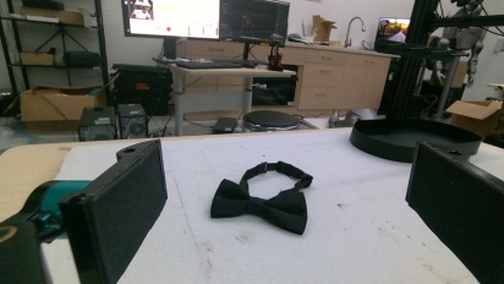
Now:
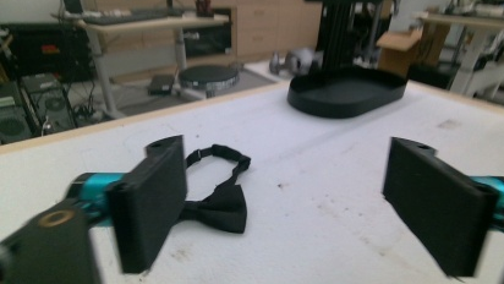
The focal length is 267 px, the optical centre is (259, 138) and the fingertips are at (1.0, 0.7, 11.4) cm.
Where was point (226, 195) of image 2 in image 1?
[289, 199]
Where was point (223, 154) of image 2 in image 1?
[286, 171]
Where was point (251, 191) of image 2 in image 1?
[311, 204]
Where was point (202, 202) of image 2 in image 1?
[267, 201]
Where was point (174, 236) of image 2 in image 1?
[238, 224]
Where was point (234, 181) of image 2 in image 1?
[297, 191]
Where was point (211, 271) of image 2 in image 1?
[270, 257]
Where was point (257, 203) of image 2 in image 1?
[316, 215]
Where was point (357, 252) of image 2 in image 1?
[420, 275]
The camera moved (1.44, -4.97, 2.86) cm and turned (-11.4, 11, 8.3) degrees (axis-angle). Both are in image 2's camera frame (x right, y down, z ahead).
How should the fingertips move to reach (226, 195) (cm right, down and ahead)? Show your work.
Match in image 1: (289, 199)
Lens distortion: small
With the camera's turn undone = (289, 199) rotated by (11.4, -11, -8.3) degrees = (242, 144)
Parallax in y = 144 − 195 = -51 px
Pixels from centre = 144 − 138 = 6 px
Depth = (focal length × move down − pixels from centre × move ahead) / parallax = (267 × (-4.97) − 6 × 2.86) / (-51) = (-1326.99 − 17.16) / (-51) = -1344.15 / (-51) = 26.4 cm
Right of the camera = (x − centre x) × depth / focal length = (226 − 259) × 26.4 / 267 = -3.3 cm
Down from the camera = (y − centre y) × depth / focal length = (195 − 138) × 26.4 / 267 = 5.6 cm
From the fingertips = (right, down, depth) − fingertips = (-3.3, 5.6, 26.4) − (1.0, 0.7, 11.4) = (-4.3, 4.9, 15.0) cm
Would closing now pinch that exact spot? no
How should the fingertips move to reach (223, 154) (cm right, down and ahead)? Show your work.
Match in image 1: (286, 171)
Lens distortion: small
With the camera's turn undone = (286, 171) rotated by (11.4, -11, -8.3) degrees = (235, 117)
Parallax in y = 117 − 154 = -37 px
Pixels from centre = 117 − 138 = -21 px
Depth = (focal length × move down − pixels from centre × move ahead) / parallax = (267 × (-4.97) − (-21) × 2.86) / (-37) = (-1326.99 − (-60.06)) / (-37) = -1266.93 / (-37) = 34.2 cm
Right of the camera = (x − centre x) × depth / focal length = (223 − 259) × 34.2 / 267 = -4.6 cm
Down from the camera = (y − centre y) × depth / focal length = (154 − 138) × 34.2 / 267 = 2.0 cm
From the fingertips = (right, down, depth) − fingertips = (-4.6, 2.0, 34.2) − (1.0, 0.7, 11.4) = (-5.6, 1.3, 22.8) cm
Would closing now pinch that exact spot? no
